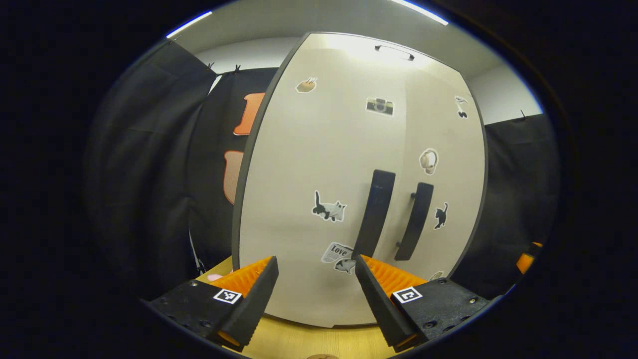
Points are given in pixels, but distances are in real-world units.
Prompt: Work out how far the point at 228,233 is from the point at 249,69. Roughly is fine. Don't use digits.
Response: forty-nine inches

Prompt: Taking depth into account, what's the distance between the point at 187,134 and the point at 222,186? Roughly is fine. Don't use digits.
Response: sixteen inches

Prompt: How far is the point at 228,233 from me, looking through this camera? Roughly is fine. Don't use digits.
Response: twenty-nine inches

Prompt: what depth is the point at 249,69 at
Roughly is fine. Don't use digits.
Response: thirty-one inches

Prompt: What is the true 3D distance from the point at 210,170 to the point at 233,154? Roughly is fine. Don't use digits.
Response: seven inches

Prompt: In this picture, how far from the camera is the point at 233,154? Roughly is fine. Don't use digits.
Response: twenty-eight inches

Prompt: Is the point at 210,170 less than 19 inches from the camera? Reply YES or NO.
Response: NO

